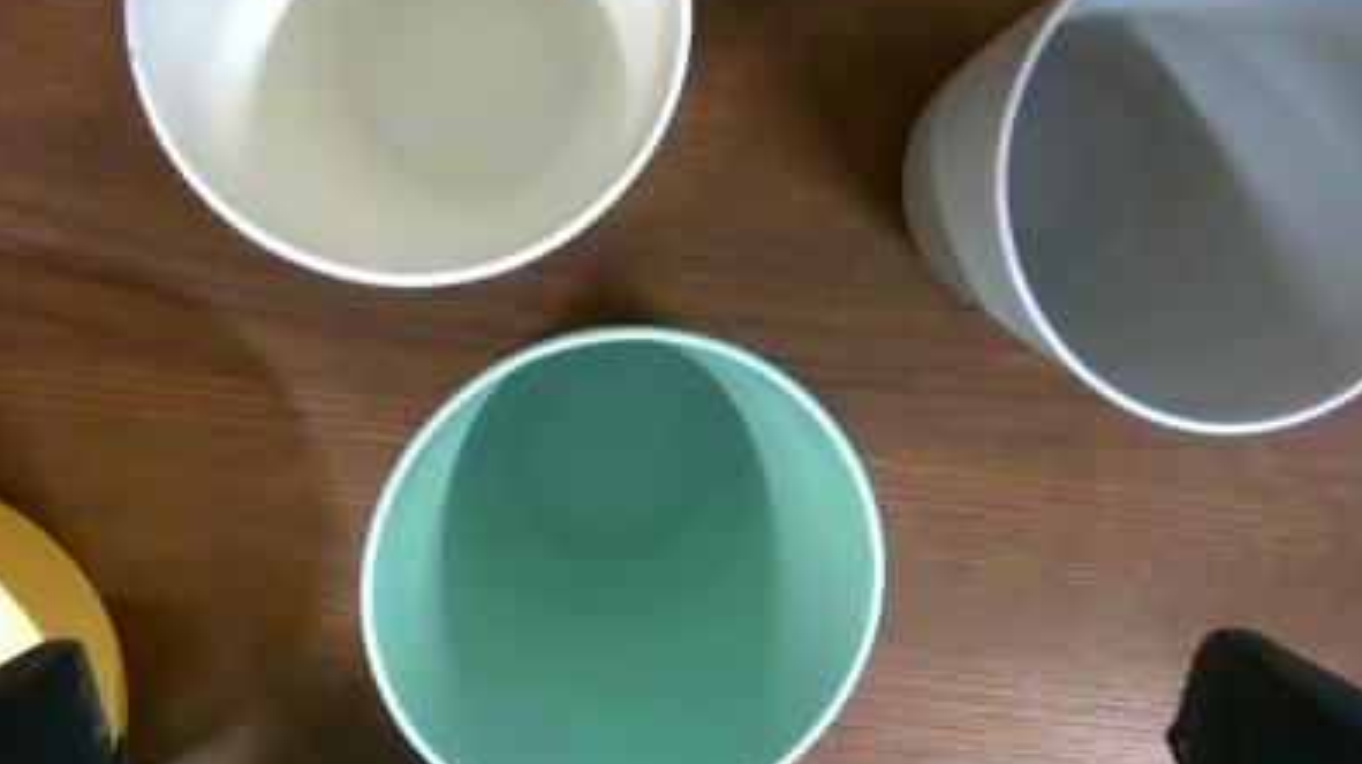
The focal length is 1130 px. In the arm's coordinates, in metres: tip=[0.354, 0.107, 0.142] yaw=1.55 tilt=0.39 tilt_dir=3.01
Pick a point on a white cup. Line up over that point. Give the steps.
White cup: at (1201, 146)
Where the gripper would land: (619, 407)
Offset right in the picture ≈ 0.119 m
Offset up in the picture ≈ 0.057 m
Picture right, in the arm's axes = (cos(yaw), sin(yaw)) = (cos(1.55), sin(1.55)) = (0.021, 1.000)
Picture up, in the arm's axes = (-sin(yaw), cos(yaw)) = (-1.000, 0.021)
Move = offset right · picture right + offset up · picture up = 0.119 · (0.021, 1.000) + 0.057 · (-1.000, 0.021) = (-0.055, 0.120) m
New position = tip + move = (0.354, 0.107) + (-0.055, 0.120) = (0.299, 0.227) m
Length of the move = √((-0.055)² + 0.120²) = 0.132 m
Lined up to begin with (within 0.02 m)? 0.132 ≥ 0.02, so no
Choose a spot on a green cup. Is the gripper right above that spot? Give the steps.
Green cup: at (627, 537)
Where the gripper would land: (619, 407)
Offset right in the picture ≈ 0.003 m
Offset up in the picture ≈ -0.029 m
Picture right, in the arm's axes = (cos(yaw), sin(yaw)) = (cos(1.55), sin(1.55)) = (0.021, 1.000)
Picture up, in the arm's axes = (-sin(yaw), cos(yaw)) = (-1.000, 0.021)
Move = offset right · picture right + offset up · picture up = 0.003 · (0.021, 1.000) + (-0.029) · (-1.000, 0.021) = (0.029, 0.002) m
New position = tip + move = (0.354, 0.107) + (0.029, 0.002) = (0.383, 0.109) m
Length of the move = √(0.029² + 0.002²) = 0.029 m
Lined up (within 0.02 m)? 0.029 ≥ 0.02, so no
